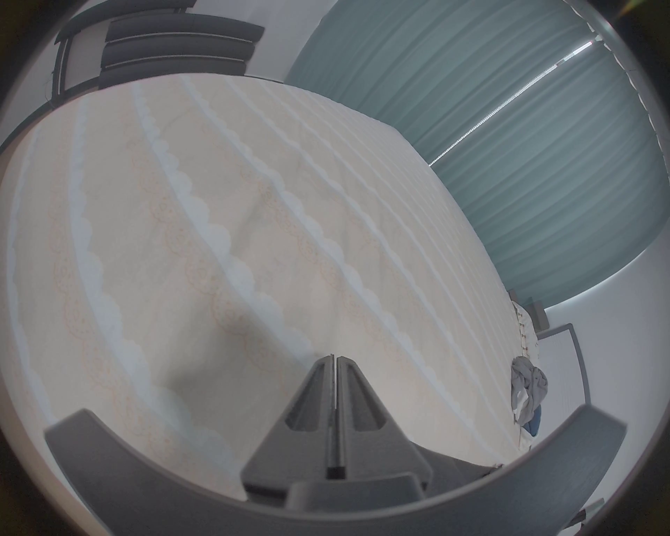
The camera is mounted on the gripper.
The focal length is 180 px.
Depth reading at the surface at [496, 240]?
1132mm

Along the viewing direction, how far away is the surface at [369, 255]?
191mm

I want to know how far the surface at [312, 199] is from the camera.
177mm

Can you see whether the surface at [433, 192] or the surface at [303, 250] is farther from the camera?
the surface at [433, 192]

